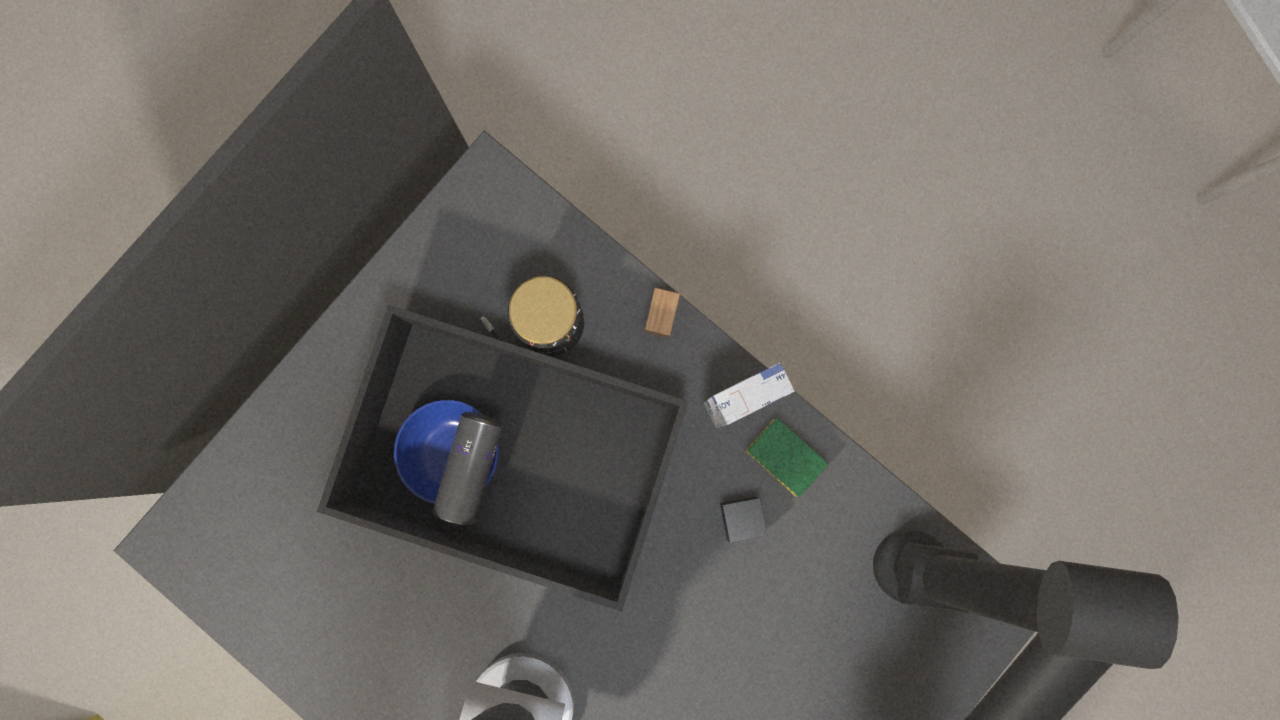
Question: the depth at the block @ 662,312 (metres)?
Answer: 1.40 m

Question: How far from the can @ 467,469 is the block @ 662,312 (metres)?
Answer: 0.32 m

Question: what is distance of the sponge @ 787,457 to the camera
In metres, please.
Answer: 1.39 m

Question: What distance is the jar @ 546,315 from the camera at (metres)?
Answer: 1.30 m

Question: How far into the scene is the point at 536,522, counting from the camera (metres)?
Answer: 1.41 m

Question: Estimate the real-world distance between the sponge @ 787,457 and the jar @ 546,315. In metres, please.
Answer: 0.36 m

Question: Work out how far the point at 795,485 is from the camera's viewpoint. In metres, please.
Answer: 1.39 m

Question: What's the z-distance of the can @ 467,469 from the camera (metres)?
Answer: 1.32 m

